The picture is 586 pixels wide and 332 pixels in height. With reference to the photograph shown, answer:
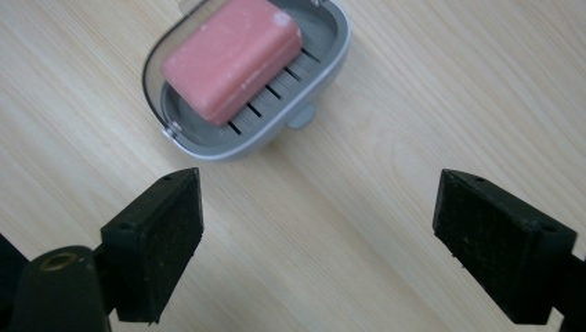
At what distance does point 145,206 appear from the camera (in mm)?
72

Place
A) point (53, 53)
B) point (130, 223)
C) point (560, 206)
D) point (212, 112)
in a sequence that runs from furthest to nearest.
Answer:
1. point (560, 206)
2. point (53, 53)
3. point (212, 112)
4. point (130, 223)

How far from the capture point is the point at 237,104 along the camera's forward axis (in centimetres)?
18.5

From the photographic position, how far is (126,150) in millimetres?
223

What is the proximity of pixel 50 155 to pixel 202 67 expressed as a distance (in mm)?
142

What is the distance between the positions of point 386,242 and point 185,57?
0.194 m

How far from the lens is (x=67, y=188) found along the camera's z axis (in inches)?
8.64

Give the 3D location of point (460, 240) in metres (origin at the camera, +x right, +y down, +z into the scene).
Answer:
(0.049, 0.022, 0.086)

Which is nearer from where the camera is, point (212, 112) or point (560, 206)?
point (212, 112)

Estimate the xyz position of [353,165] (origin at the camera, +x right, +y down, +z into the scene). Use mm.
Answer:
(47, 0, 234)

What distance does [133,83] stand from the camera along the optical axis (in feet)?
0.733

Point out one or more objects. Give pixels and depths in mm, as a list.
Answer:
- grey slotted plastic dish [325,62]: 191 mm
- pink soap bar [231,57]: 175 mm

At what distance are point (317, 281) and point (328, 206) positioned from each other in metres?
0.058

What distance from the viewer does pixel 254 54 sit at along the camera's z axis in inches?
6.92

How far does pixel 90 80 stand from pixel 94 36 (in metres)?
0.033

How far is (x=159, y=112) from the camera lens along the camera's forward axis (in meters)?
0.178

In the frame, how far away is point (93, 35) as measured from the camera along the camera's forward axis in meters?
0.222

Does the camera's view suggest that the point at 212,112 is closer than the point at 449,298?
Yes
